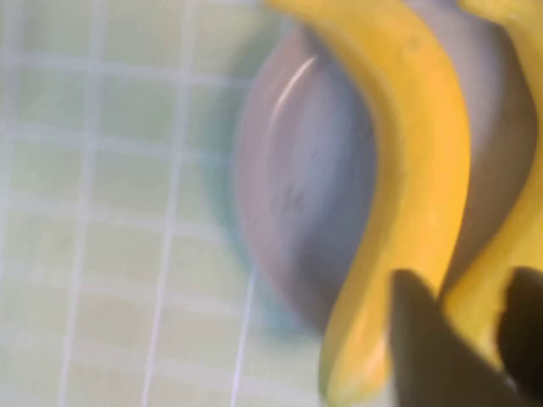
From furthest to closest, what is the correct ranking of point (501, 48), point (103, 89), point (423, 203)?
point (103, 89), point (501, 48), point (423, 203)

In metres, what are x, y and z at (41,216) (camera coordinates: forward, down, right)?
(0.293, 0.001, -0.129)

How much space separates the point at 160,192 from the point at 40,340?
11.4 centimetres

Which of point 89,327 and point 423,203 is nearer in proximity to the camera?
point 423,203

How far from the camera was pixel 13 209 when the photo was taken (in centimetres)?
29.6

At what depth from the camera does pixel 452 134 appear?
0.698 ft

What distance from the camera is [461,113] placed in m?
0.217

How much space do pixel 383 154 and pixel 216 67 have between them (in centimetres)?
10.1

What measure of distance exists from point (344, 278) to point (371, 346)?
57mm

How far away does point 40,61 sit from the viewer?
28.3 centimetres

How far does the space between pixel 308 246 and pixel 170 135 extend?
0.308 feet

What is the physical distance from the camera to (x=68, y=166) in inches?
11.30

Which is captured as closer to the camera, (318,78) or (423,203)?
(423,203)

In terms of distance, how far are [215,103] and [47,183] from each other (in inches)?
4.20

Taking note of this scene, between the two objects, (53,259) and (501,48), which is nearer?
(501,48)

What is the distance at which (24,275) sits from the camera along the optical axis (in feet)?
0.978

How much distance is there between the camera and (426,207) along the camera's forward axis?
0.210m

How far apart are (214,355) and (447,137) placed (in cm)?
16.5

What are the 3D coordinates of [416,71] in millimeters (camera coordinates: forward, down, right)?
(213, -59, 60)

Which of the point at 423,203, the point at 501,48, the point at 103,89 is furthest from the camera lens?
the point at 103,89

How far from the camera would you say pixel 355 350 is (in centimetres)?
20.9

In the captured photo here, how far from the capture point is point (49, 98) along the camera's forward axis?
0.285 m

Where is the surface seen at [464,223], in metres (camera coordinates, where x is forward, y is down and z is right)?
(0.251, 0.004, 0.094)
